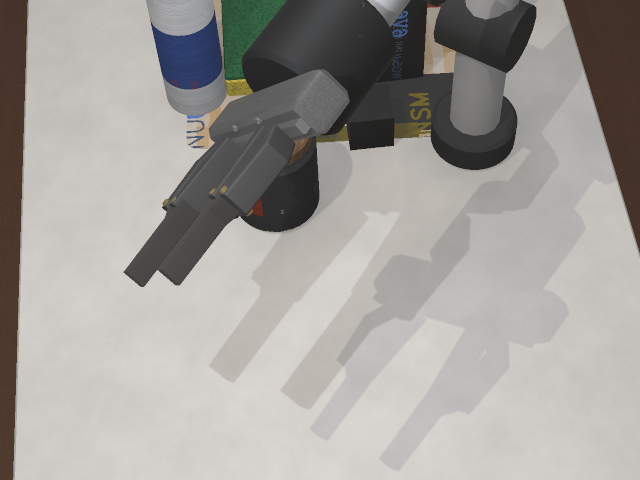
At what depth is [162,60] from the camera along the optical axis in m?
1.15

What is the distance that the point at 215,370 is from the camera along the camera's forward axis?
104.7cm

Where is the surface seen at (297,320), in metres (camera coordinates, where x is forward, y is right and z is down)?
(1.072, -0.020, 0.071)

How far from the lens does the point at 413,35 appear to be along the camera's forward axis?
1.16 m

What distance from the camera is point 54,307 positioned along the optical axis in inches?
42.81

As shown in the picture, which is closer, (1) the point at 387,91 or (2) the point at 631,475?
(2) the point at 631,475

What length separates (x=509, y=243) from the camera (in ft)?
3.63

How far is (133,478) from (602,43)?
1.61 metres

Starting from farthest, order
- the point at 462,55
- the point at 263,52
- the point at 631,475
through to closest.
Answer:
the point at 462,55
the point at 631,475
the point at 263,52

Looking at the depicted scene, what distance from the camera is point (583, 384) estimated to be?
3.373ft

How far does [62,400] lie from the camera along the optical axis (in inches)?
40.82

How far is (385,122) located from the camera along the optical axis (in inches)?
44.92

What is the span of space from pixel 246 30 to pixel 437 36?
25.3 centimetres

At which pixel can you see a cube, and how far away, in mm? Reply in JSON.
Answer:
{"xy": [372, 121], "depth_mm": 1138}

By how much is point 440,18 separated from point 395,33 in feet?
0.45

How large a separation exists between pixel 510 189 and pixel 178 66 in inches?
13.05

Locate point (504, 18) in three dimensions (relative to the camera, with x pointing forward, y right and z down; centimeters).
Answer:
(100.6, 15.2, -18.3)

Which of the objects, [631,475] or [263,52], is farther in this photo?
[631,475]
